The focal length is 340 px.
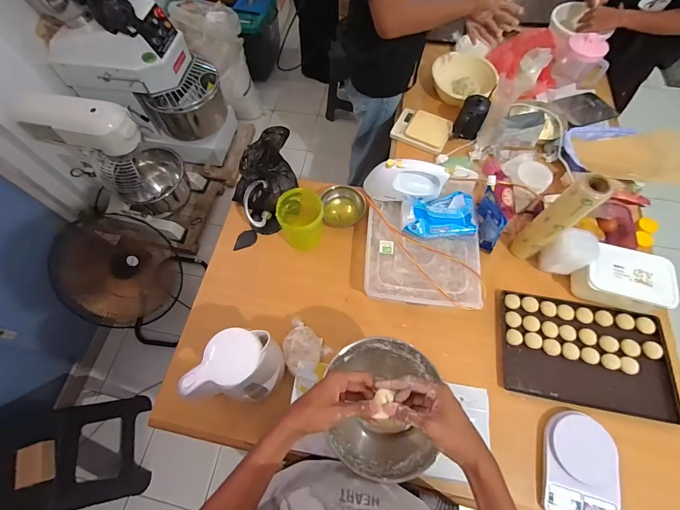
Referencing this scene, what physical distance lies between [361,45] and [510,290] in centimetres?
82.2

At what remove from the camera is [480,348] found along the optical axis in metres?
0.854

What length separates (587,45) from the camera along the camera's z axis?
1.102 meters

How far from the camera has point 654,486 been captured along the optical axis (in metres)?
0.830

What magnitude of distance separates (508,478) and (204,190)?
5.502ft

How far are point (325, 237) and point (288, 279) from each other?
0.159 meters

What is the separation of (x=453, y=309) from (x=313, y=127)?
63.68 inches

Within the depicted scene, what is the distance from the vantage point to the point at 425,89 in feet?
3.875

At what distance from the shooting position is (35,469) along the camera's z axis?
0.940m

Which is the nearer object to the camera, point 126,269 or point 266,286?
point 266,286

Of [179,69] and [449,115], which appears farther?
[179,69]

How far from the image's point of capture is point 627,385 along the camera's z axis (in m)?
0.819

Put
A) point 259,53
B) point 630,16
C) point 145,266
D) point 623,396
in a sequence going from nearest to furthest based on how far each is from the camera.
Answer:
1. point 623,396
2. point 630,16
3. point 145,266
4. point 259,53

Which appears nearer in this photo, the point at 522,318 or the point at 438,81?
the point at 522,318

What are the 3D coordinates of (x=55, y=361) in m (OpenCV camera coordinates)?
(-1.136, 0.423, 1.320)

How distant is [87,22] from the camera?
1.222 metres

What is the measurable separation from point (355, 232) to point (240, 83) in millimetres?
1382

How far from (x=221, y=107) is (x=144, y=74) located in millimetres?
398

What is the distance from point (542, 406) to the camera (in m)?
0.785

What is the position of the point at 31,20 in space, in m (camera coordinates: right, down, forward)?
(-1.381, -1.051, 1.389)

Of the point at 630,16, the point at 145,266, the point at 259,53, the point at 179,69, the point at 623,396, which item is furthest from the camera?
the point at 259,53

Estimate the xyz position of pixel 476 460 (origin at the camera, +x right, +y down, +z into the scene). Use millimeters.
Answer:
(168, 252, 443)

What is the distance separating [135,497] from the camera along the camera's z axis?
53.19 inches
